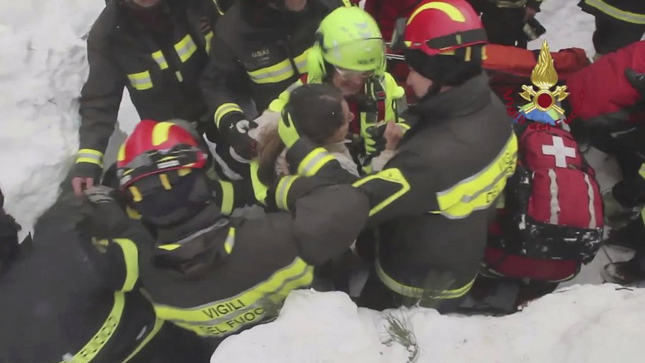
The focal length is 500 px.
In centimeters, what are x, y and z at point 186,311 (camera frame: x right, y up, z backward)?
(-43, -41, -158)

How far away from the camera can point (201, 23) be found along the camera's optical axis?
8.39 feet

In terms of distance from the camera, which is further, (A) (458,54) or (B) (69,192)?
(B) (69,192)

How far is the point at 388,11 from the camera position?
3.07m

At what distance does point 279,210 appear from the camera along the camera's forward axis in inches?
72.5

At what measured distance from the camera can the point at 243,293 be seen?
1.53 metres

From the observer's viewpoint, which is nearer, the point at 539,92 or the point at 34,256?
the point at 34,256

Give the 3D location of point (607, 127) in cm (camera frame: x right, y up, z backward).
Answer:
(151, 29, -264)

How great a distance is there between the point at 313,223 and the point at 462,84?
2.40 ft

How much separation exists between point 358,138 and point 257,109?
0.85m

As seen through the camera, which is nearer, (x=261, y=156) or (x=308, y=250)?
(x=308, y=250)

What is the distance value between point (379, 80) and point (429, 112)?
54cm

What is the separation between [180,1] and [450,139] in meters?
1.54

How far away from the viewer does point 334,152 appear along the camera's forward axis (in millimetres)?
1841

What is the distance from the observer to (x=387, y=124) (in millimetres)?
2049

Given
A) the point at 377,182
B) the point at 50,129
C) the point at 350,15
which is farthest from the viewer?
the point at 50,129

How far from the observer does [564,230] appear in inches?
79.8

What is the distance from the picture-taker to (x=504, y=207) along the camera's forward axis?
2.17 metres

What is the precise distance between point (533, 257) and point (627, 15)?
1.75 meters

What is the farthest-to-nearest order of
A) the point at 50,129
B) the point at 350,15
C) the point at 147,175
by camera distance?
the point at 50,129 → the point at 350,15 → the point at 147,175

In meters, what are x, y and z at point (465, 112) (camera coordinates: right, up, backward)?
(0.49, 0.23, -1.70)

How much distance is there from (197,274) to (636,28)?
2.97 meters

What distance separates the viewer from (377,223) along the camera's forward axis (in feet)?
5.78
